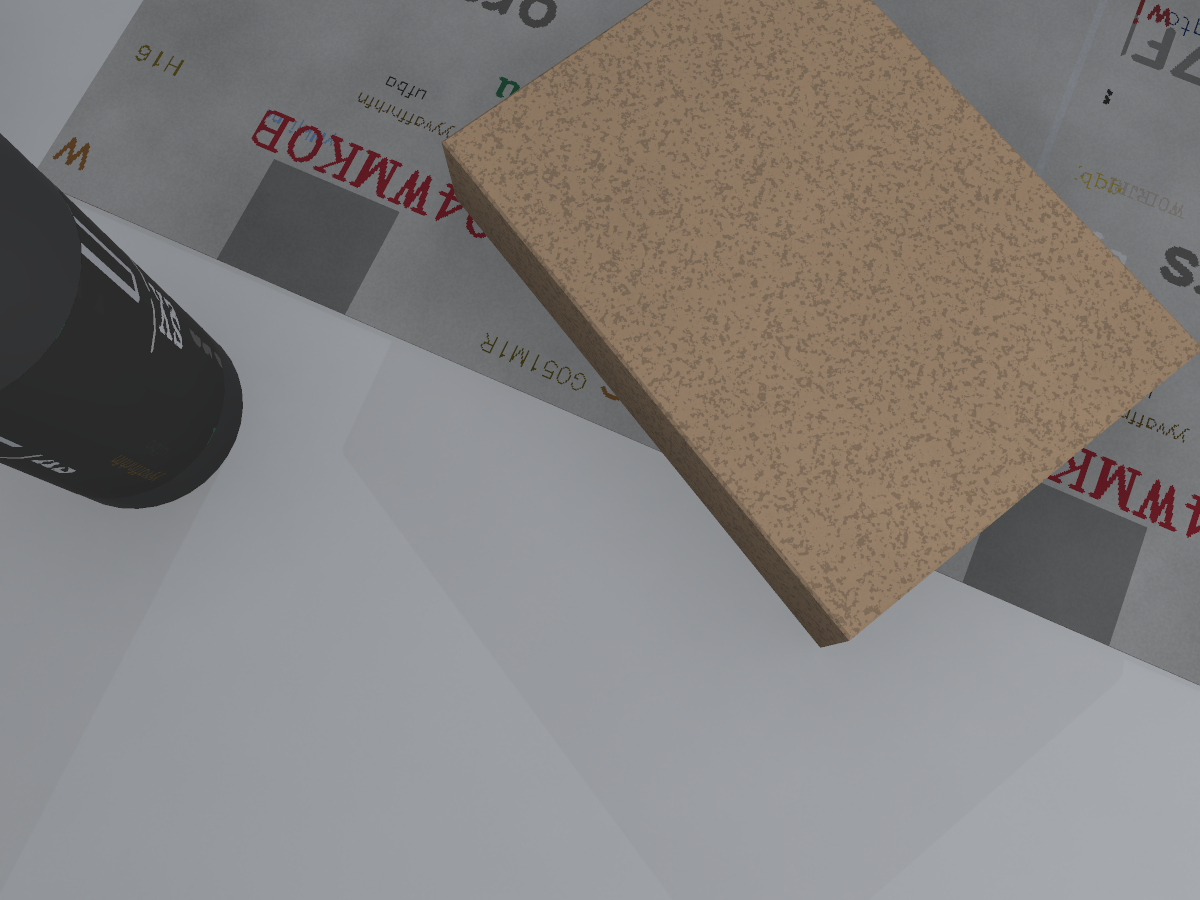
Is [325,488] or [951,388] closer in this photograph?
[951,388]

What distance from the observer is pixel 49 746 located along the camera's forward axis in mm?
265

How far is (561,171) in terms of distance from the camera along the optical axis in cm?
26.7

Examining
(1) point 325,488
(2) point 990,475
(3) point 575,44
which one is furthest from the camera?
(3) point 575,44

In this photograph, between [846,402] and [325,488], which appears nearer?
[846,402]

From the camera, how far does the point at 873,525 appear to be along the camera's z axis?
0.25m

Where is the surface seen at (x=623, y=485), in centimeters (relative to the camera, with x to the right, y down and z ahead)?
(0.6, 1.0, 28.2)

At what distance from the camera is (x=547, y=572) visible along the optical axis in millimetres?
276

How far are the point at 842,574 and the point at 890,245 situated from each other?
8.4 centimetres

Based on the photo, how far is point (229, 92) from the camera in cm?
30.8

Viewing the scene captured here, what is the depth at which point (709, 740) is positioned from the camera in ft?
0.88

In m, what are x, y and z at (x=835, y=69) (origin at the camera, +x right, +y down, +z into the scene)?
(0.062, -0.099, 0.275)

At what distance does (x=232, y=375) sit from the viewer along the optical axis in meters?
0.28

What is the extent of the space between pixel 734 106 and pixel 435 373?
0.11 m

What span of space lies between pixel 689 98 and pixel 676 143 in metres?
0.01

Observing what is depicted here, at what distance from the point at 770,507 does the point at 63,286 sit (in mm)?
155

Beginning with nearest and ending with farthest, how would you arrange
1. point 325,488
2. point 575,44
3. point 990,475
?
point 990,475 → point 325,488 → point 575,44

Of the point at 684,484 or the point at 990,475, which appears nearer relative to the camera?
the point at 990,475

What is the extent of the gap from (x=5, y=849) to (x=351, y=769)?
0.09 m

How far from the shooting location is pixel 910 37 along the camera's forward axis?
31.4 cm

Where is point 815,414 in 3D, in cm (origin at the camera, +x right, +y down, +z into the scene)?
(5.2, -0.9, 25.3)

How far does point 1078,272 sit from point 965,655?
101 millimetres

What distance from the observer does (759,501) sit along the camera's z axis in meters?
0.25
